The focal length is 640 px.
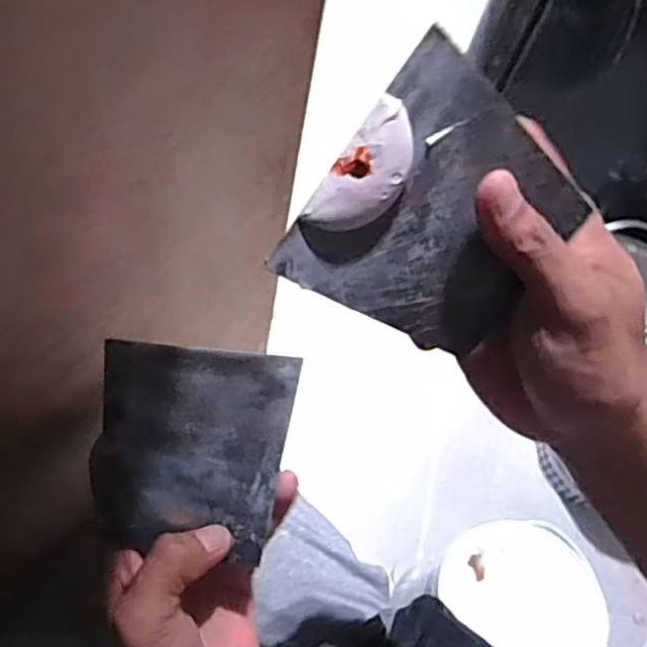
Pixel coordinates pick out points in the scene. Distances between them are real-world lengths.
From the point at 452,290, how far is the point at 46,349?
0.317 metres

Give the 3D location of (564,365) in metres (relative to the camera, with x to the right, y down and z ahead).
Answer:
(0.092, 0.020, 0.286)

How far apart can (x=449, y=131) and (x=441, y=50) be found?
30 millimetres

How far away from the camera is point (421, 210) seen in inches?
11.27

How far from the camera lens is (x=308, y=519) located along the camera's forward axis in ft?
1.872

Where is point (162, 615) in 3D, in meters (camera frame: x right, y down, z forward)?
(-0.068, 0.122, 0.249)

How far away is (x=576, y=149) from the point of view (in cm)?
91.9

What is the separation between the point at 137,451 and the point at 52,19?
21.3 centimetres

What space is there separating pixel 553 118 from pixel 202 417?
0.753 meters

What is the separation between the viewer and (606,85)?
2.810 ft

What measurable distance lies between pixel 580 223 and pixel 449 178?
57mm

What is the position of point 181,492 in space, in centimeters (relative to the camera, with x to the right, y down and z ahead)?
(-7.0, 8.1, 29.2)

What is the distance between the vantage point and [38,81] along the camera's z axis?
1.049 ft

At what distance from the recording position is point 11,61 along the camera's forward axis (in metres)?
0.300

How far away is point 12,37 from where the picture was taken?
29.3 centimetres

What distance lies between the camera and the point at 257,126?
54.6 centimetres

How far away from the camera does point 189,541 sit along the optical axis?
0.263 metres

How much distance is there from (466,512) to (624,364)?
0.670 meters
